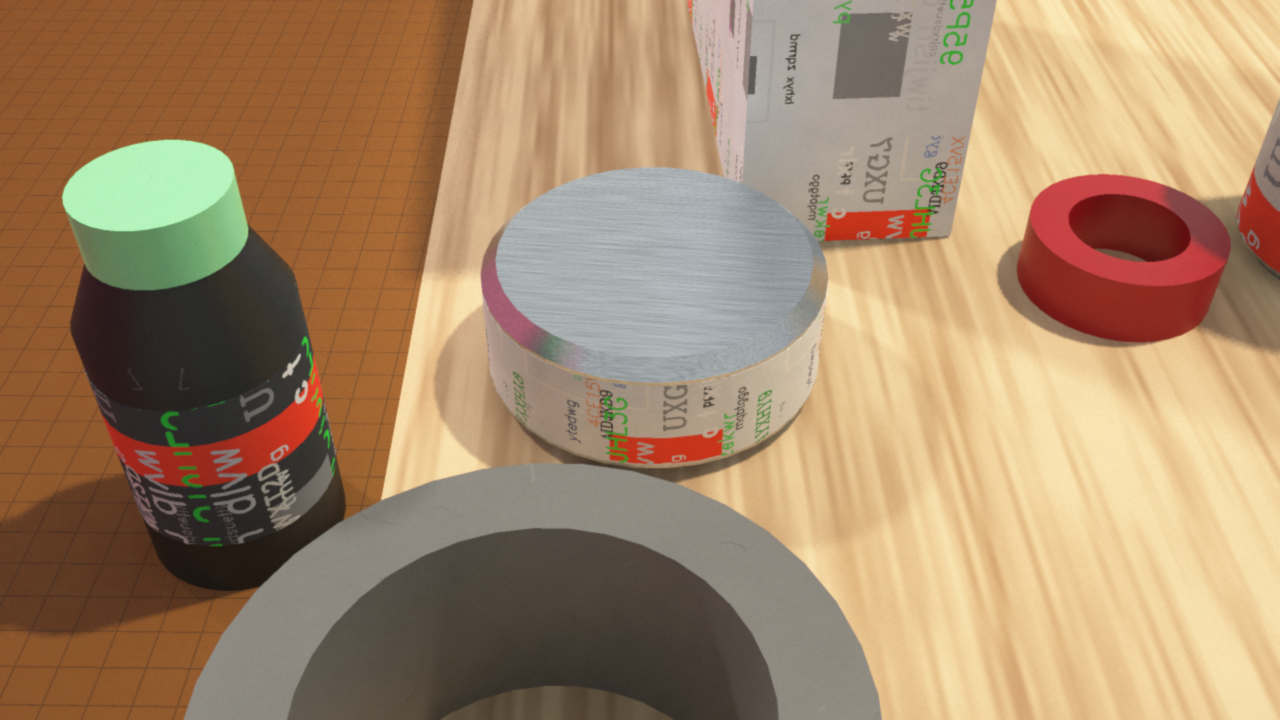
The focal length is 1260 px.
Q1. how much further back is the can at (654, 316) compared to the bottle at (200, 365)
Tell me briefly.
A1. 5.5 cm.

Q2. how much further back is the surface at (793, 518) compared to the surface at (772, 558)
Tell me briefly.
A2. 7.1 cm.

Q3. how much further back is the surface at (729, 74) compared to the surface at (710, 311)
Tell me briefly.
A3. 8.1 cm.

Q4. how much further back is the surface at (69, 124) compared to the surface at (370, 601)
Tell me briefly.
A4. 20.6 cm.

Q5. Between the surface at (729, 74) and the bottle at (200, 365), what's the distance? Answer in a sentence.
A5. I get 19.4 cm.

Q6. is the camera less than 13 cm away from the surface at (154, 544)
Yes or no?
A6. no

